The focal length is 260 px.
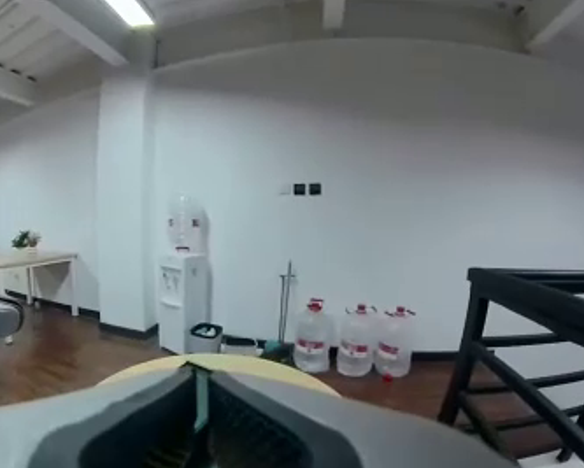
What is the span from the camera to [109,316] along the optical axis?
188.0 cm

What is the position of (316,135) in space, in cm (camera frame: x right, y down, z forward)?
(20.5, -73.1, 200.8)

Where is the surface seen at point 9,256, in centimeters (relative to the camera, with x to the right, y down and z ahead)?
(-261.3, 19.8, 155.4)

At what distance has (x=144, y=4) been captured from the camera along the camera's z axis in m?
1.041

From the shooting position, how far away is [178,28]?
6.333 feet

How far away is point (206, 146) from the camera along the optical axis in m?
2.008

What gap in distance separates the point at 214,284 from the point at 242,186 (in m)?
0.824

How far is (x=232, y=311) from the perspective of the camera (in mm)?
2064

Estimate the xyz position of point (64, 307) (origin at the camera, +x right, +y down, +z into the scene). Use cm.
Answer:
(-246.6, 84.0, 212.8)

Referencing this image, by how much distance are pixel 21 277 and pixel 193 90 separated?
10.312ft

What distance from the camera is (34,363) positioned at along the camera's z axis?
1.146m

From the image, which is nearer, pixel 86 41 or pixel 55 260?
pixel 86 41

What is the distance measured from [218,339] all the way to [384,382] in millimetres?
1213

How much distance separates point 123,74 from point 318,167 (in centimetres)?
186.3

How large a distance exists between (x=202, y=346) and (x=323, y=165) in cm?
157.2

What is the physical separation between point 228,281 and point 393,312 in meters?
1.257

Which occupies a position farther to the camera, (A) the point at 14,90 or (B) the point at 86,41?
(A) the point at 14,90

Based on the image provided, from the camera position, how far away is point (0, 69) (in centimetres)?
144.5

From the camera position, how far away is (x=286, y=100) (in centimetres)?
199.4

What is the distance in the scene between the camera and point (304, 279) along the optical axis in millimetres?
2050
